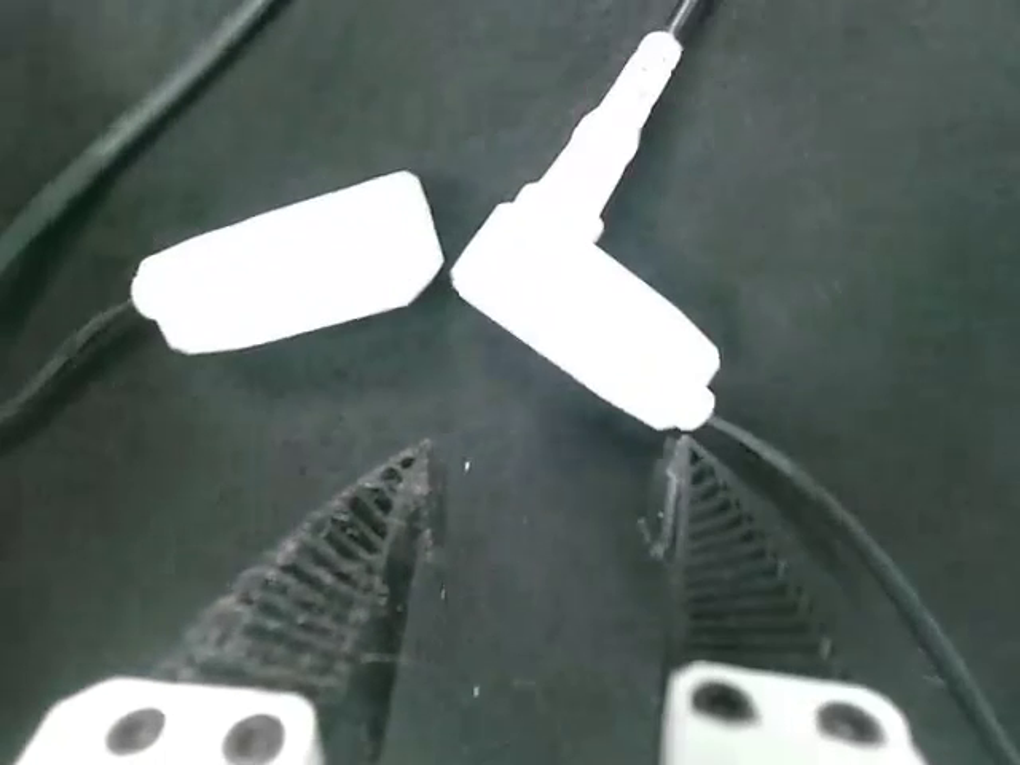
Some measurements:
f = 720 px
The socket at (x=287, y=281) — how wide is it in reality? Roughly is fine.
It measures about 2 cm.
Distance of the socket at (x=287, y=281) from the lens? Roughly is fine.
About 13 cm from the camera.
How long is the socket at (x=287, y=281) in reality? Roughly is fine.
6 cm or so.
